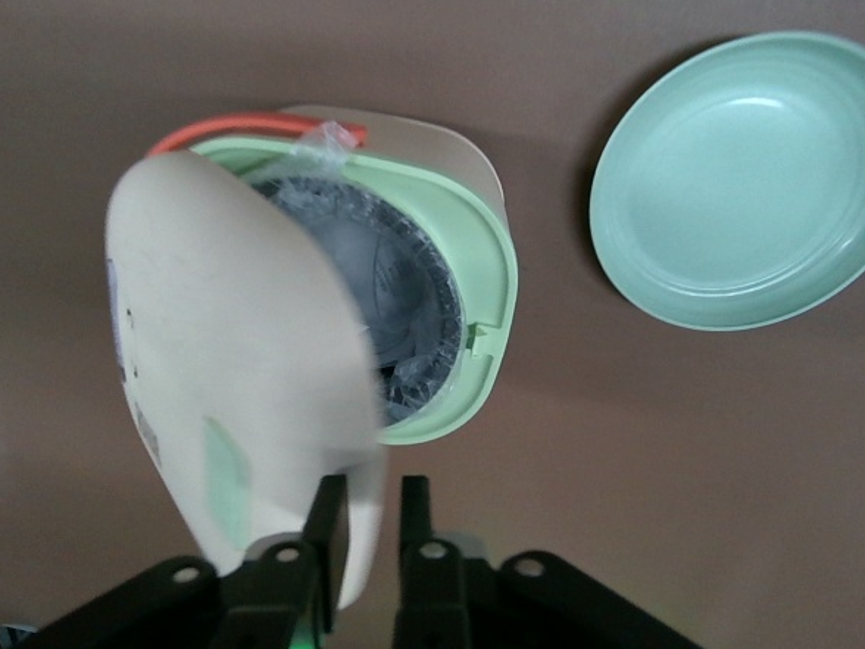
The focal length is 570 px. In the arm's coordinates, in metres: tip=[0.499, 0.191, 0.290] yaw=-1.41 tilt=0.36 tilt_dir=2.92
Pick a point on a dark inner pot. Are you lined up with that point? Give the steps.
Dark inner pot: at (386, 303)
Going straight down, the gripper lands at: (386, 459)
Error right in the picture ≈ -0.020 m
Error up in the picture ≈ -0.004 m
Picture right, in the arm's axes = (cos(yaw), sin(yaw)) = (cos(-1.41), sin(-1.41)) = (0.160, -0.987)
Picture up, in the arm's axes = (-sin(yaw), cos(yaw)) = (0.987, 0.160)
Move = error right × picture right + error up × picture up = -0.020 × (0.160, -0.987) + (-0.004) × (0.987, 0.160) = (-0.007, 0.019) m
New position = tip + move = (0.499, 0.191) + (-0.007, 0.019) = (0.492, 0.210) m
Distance to move = √((-0.007)² + 0.019²) = 0.02025 m
Lined up (within 0.02 m)? 0.02025 ≥ 0.02, so no
